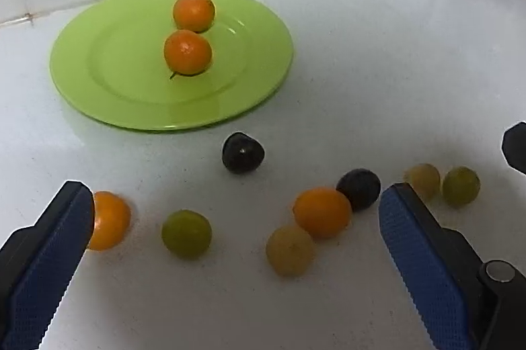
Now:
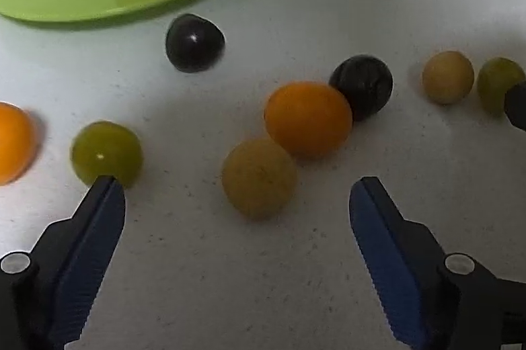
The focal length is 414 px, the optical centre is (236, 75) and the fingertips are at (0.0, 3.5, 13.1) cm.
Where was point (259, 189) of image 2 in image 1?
[291, 257]
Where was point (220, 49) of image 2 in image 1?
[261, 159]
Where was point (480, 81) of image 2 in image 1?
[444, 186]
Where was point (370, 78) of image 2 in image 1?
[365, 185]
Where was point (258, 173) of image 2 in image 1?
[291, 247]
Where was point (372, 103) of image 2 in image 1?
[366, 202]
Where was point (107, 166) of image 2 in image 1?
[190, 242]
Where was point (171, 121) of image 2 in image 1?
[228, 211]
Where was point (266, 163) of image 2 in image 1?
[296, 241]
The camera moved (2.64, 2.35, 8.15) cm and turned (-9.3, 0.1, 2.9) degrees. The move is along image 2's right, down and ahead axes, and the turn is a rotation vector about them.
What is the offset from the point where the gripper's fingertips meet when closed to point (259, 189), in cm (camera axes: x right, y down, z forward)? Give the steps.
In image 1: (291, 257)
Lens distortion: too large to triangulate
Depth by eye ≈ 14.0 cm
Right of the camera = (x − centre x) × depth / focal length = (259 − 236) × 14.0 / 414 = 0.8 cm
Down from the camera = (y − centre y) × depth / focal length = (189 − 75) × 14.0 / 414 = 3.9 cm
Offset = (right, down, depth) − fingertips = (0.8, 3.9, 14.0) − (0.0, 3.5, 13.1) = (0.8, 0.4, 0.9) cm
Between the fingers? maybe
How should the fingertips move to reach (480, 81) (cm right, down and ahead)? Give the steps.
In image 1: (444, 186)
Lens distortion: too large to triangulate
Depth by eye ≈ 18.0 cm
Right of the camera ≈ 12.1 cm
Down from the camera ≈ 0.3 cm
Offset = (right, down, depth) − fingertips = (12.1, 0.3, 18.0) − (0.0, 3.5, 13.1) = (12.1, -3.2, 4.9) cm
Between the fingers? no
